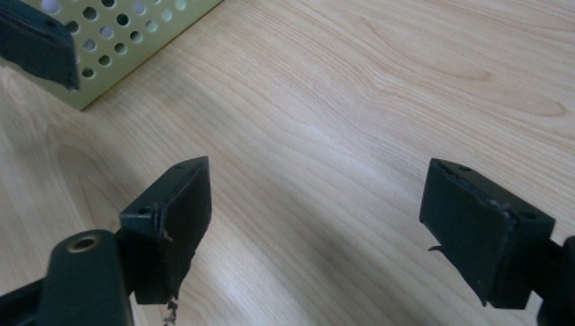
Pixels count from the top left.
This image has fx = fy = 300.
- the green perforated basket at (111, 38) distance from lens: 21.7 centimeters
